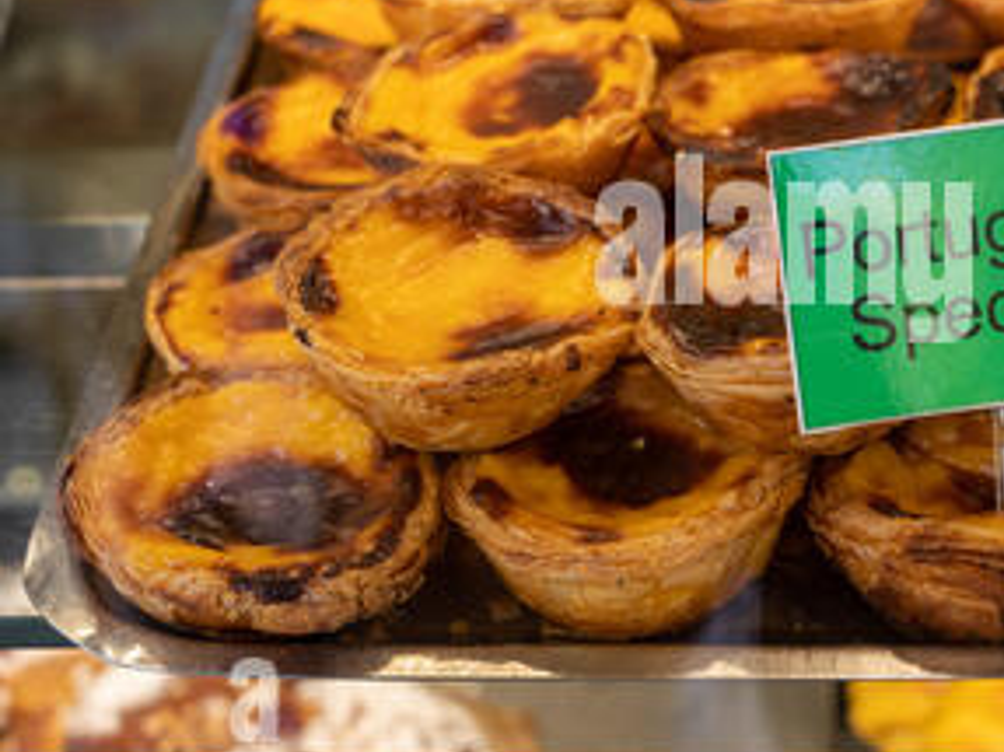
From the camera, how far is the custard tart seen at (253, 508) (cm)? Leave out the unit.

51.1

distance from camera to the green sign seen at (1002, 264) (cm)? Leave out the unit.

46.3

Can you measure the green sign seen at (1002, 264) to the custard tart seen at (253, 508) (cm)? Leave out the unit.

16.3

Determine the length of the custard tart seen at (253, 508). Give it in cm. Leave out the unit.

7.7

